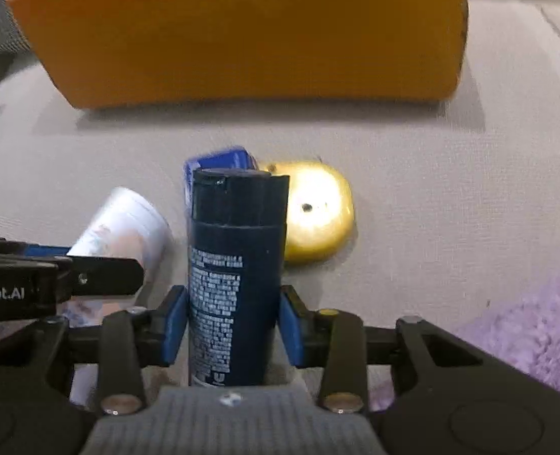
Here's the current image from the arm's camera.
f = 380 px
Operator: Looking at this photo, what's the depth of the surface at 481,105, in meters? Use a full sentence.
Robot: From where the picture was taken, the surface at 481,105 is about 0.216 meters away.
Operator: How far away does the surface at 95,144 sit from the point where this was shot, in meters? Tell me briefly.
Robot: The depth of the surface at 95,144 is 0.264 meters.
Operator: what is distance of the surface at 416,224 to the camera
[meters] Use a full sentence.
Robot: The camera is separated from the surface at 416,224 by 0.191 meters.
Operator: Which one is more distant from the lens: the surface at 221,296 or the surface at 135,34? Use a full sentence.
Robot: Out of the surface at 221,296 and the surface at 135,34, the one further from the camera is the surface at 135,34.
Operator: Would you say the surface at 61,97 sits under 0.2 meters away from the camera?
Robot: no
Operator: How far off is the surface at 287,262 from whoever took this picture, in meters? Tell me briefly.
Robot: The depth of the surface at 287,262 is 0.191 meters.
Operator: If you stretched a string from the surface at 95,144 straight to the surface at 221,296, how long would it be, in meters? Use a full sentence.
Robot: The straight-line distance between the surface at 95,144 and the surface at 221,296 is 0.212 meters.
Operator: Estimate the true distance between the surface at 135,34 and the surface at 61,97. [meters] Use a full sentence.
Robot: Measured point to point, the surface at 135,34 and the surface at 61,97 are 0.180 meters apart.
